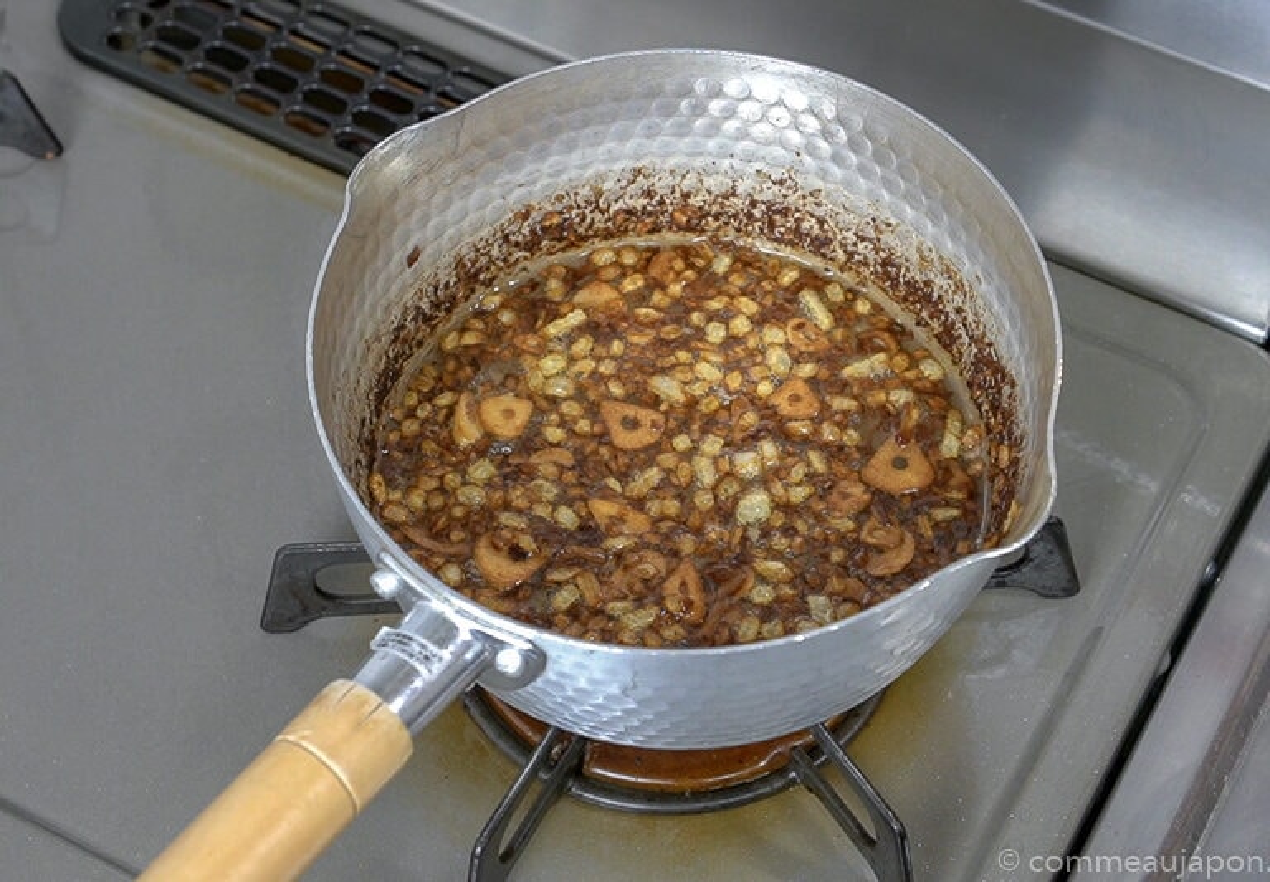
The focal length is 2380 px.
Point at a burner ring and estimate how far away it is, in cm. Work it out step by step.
Position in the image: (665, 768)
Opposite edges: (483, 732), (844, 745)
Span in pixels = √((844 − 483)² + (745 − 732)²) = 361 px
Physical span ≈ 9.5 cm
Depth = focal length × physical span ÷ span in pixels = 2380 × 9.5 ÷ 361 = 62.6 cm
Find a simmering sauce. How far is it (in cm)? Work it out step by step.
Position in the image: (677, 447)
Opposite edges: (379, 442), (979, 452)
Span in pixels = √((979 − 379)² + (452 − 442)²) = 600 px
Physical span ≈ 16.7 cm
Depth = focal length × physical span ÷ span in pixels = 2380 × 16.7 ÷ 600 = 66.2 cm
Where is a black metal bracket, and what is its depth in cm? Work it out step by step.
Position in the image: (315, 591)
Opposite edges: (265, 594), (366, 580)
Span in pixels = √((366 − 265)² + (594 − 580)²) = 102 px
Physical span ≈ 2.8 cm
Depth = focal length × physical span ÷ span in pixels = 2380 × 2.8 ÷ 102 = 65.3 cm
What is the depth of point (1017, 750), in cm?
63.9
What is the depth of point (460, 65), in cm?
77.4
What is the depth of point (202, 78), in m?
0.775
